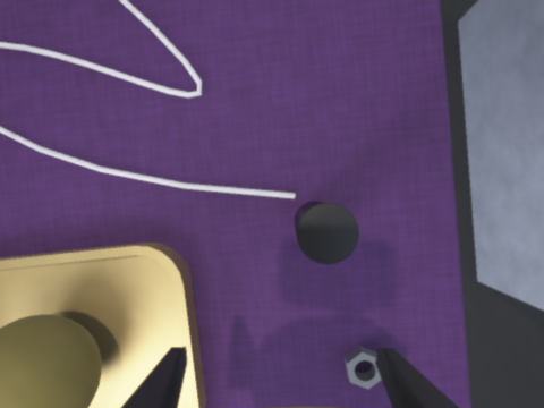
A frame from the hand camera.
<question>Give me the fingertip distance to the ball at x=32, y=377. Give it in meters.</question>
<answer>0.129 meters.</answer>
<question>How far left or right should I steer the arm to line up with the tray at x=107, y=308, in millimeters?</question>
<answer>Left 103 millimeters.</answer>
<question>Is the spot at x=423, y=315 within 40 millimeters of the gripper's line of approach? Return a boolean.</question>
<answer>False</answer>
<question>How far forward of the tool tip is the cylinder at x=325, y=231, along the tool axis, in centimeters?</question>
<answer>3.2 centimeters.</answer>
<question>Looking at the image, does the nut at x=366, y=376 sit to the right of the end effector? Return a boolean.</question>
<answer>True</answer>
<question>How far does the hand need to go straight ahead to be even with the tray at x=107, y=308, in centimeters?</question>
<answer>9.2 centimeters.</answer>
